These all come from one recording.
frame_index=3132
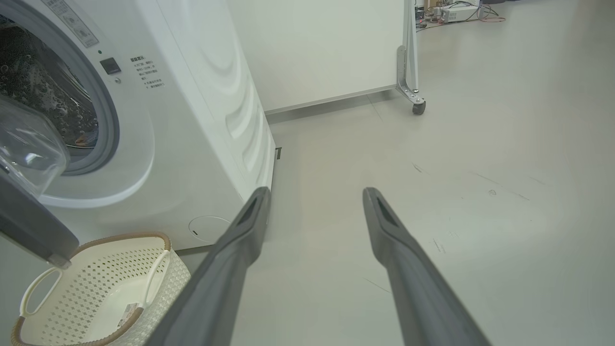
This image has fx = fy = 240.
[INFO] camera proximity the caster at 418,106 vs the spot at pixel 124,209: the spot at pixel 124,209
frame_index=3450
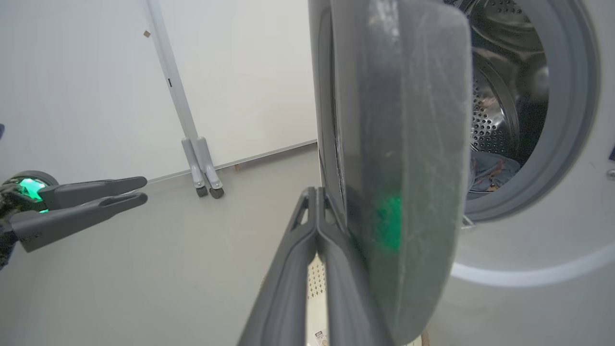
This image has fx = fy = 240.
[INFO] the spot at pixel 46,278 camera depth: 77.1 cm
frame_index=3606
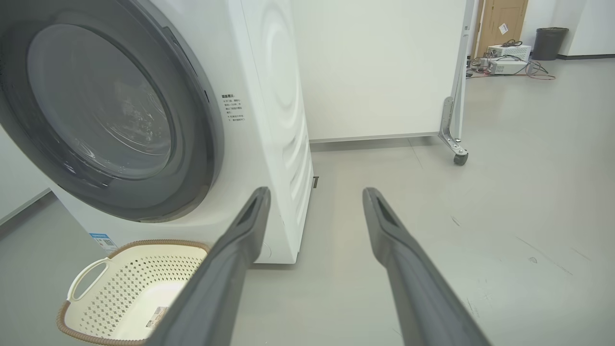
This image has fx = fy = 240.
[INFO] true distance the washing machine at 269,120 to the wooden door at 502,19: 277.3 cm
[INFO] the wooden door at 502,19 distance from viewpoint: 202.7 cm
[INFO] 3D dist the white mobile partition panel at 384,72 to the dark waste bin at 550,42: 226.5 cm
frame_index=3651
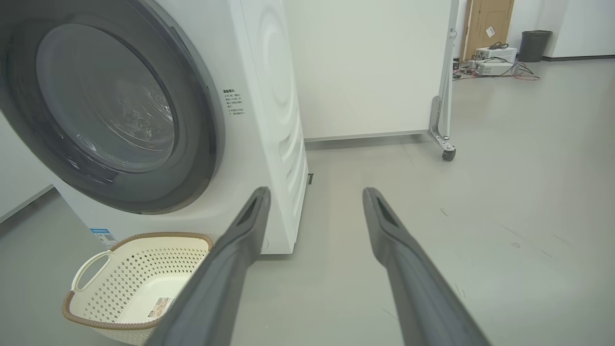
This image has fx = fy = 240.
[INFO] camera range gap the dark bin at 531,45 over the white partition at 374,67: 110.7 cm
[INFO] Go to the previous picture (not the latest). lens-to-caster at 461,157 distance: 93.7 cm
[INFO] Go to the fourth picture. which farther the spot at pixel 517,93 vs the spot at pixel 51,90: the spot at pixel 517,93
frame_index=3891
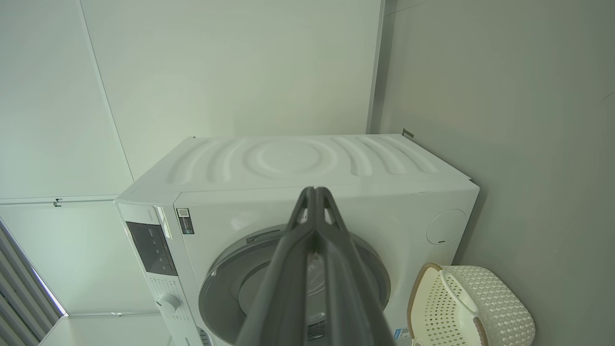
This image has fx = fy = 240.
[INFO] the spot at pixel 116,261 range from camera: 123.2 cm
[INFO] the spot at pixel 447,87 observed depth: 64.7 cm
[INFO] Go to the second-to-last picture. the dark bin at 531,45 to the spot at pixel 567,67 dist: 39.2 cm
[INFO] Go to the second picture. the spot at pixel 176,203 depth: 114.0 cm
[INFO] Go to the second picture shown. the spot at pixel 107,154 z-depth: 105.5 cm
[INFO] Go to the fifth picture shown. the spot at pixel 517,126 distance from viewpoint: 45.4 cm
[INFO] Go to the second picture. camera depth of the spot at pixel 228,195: 112.7 cm
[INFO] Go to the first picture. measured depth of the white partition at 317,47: 90.9 cm
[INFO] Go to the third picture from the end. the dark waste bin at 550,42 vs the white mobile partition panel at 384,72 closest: the white mobile partition panel
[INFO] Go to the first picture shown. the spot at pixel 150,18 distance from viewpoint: 31.1 cm
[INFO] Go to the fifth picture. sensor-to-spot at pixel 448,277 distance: 56.2 cm
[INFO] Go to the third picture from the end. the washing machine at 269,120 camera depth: 46.8 cm
